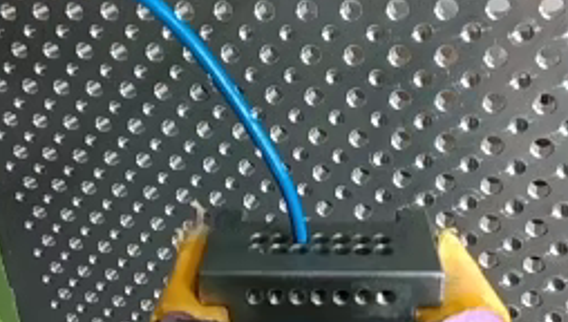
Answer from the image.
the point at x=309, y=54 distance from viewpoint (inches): 12.0
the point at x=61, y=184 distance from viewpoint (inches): 15.5
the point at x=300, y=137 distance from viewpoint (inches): 12.7
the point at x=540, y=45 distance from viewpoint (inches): 10.5
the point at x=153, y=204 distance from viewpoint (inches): 14.7
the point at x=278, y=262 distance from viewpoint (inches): 4.5
